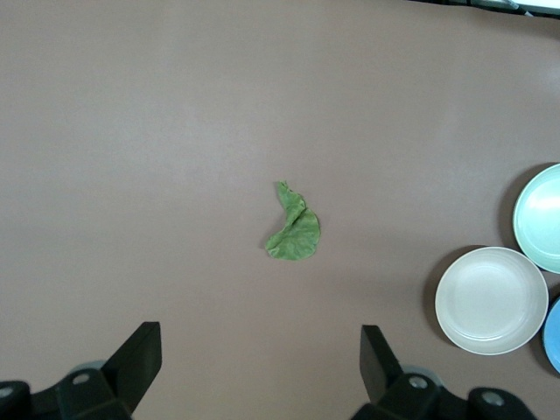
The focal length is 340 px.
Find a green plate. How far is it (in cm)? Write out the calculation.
Pixel: (541, 217)
Edge pixels: (535, 175), (535, 263)
Apparent size = 263 − 175 = 88 px
True size ≈ 15.6 cm
Distance = focal length × true size ÷ apparent size = 340 × 15.6 ÷ 88 = 60.3 cm
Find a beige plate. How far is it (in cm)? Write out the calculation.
Pixel: (491, 300)
Edge pixels: (491, 247), (491, 354)
Apparent size = 354 − 247 = 107 px
True size ≈ 19.9 cm
Distance = focal length × true size ÷ apparent size = 340 × 19.9 ÷ 107 = 63.2 cm
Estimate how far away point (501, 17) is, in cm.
58.7
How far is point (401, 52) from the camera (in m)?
0.596
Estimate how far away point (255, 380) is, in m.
0.648
